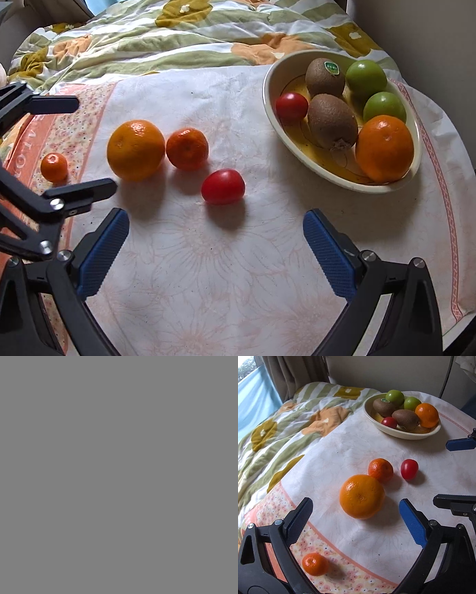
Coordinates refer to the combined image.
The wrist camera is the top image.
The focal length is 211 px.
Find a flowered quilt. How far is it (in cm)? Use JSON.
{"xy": [179, 31], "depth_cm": 66.5}
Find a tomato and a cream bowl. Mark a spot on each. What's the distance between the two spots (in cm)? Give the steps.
Tomato: at (223, 187), depth ≈ 16.2 cm
Cream bowl: at (270, 116), depth ≈ 18.0 cm
Difference in the image plane ≈ 7.2 cm
Depth difference = 18.0 - 16.2 = 1.8 cm
Distance = √(difference in the image plane² + depth difference²) = √(7.2² + 1.8²) = 7.4 cm
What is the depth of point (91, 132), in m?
0.241
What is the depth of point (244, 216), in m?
0.170
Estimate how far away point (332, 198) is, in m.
0.167
